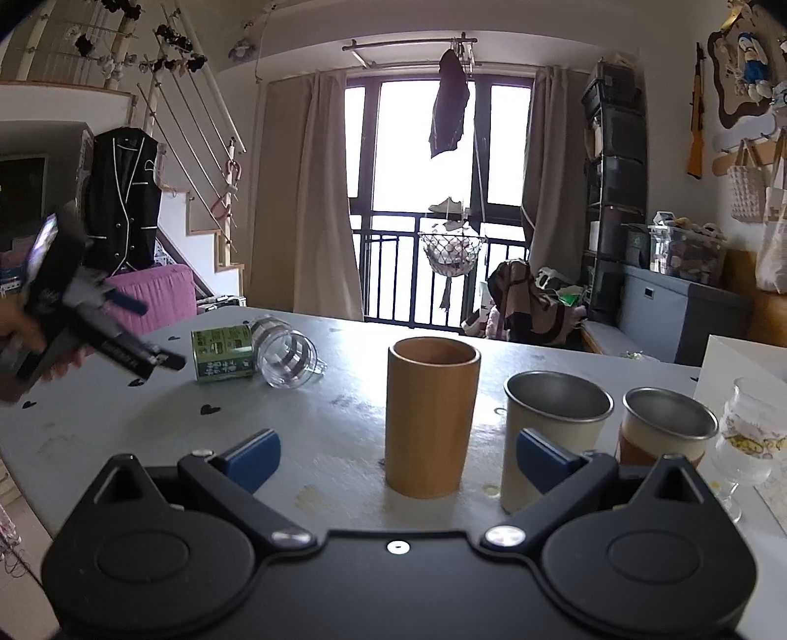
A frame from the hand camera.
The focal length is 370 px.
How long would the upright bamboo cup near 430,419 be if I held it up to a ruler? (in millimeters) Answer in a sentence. Tip to tip, the upright bamboo cup near 430,419 measures about 132 mm.
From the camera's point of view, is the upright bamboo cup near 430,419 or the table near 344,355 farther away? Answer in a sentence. Checking the table against the upright bamboo cup near 430,419, the farther from the camera turns out to be the table.
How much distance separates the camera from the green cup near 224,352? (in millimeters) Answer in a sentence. The estimated depth of the green cup near 224,352 from the camera is 427 mm.
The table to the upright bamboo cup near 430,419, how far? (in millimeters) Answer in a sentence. Going straight from the table to the upright bamboo cup near 430,419 covers 349 mm.
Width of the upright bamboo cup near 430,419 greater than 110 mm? no
